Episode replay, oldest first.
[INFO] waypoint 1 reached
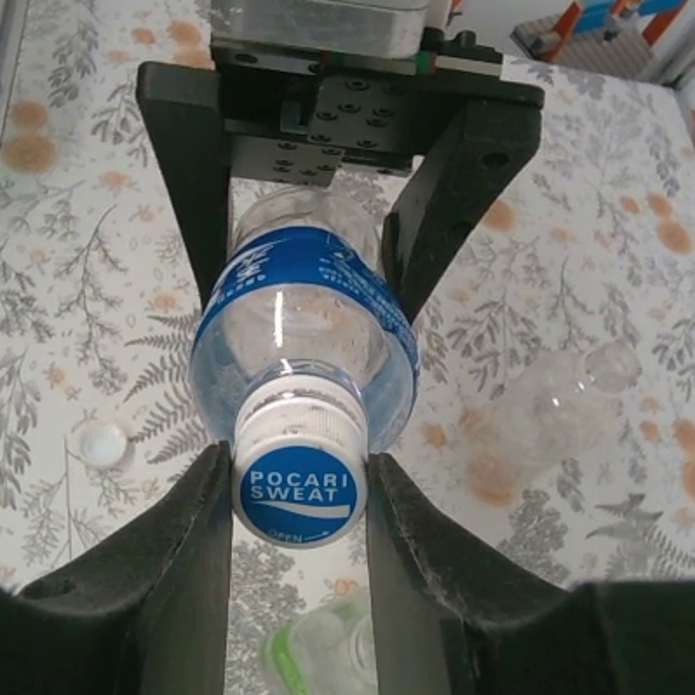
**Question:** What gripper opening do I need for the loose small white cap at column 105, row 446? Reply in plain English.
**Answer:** I'd say 3.3 centimeters.

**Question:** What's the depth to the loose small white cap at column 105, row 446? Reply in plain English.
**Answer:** 44.9 centimeters, roughly.

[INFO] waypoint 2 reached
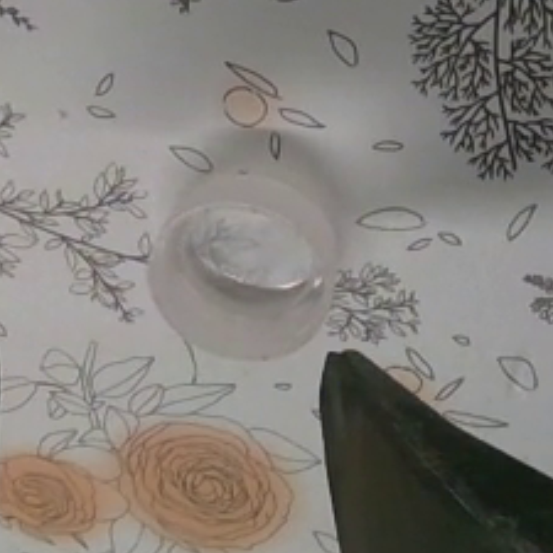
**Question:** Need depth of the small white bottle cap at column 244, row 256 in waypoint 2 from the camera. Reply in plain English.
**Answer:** It's 17.9 centimeters away.

